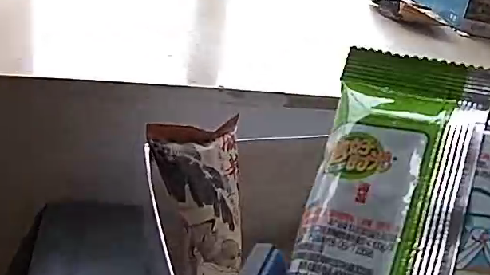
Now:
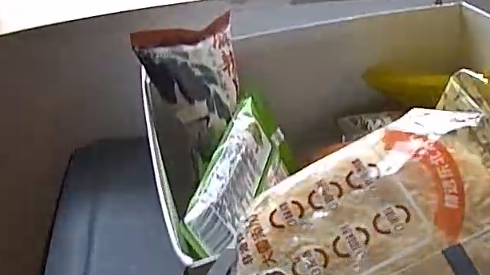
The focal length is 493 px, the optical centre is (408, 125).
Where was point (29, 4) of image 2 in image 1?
[17, 38]
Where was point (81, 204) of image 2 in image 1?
[57, 265]
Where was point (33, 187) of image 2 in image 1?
[1, 230]
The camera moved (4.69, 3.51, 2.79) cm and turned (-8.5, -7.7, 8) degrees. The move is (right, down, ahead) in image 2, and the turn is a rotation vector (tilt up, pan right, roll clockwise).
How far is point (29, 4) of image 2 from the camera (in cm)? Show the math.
Match in image 1: (17, 38)
Lens distortion: too large to triangulate
Depth by eye: about 37.9 cm
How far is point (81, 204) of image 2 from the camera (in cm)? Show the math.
Match in image 1: (57, 265)
Lens distortion: too large to triangulate
Depth by eye: about 34.8 cm
